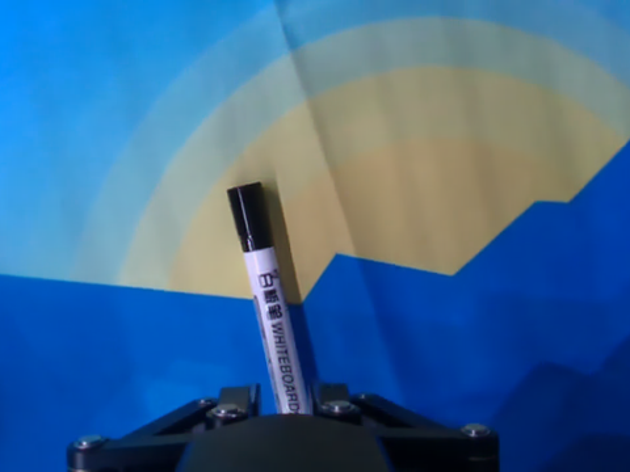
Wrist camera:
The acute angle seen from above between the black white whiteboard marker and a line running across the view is 77 deg.
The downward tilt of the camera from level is 82 deg.
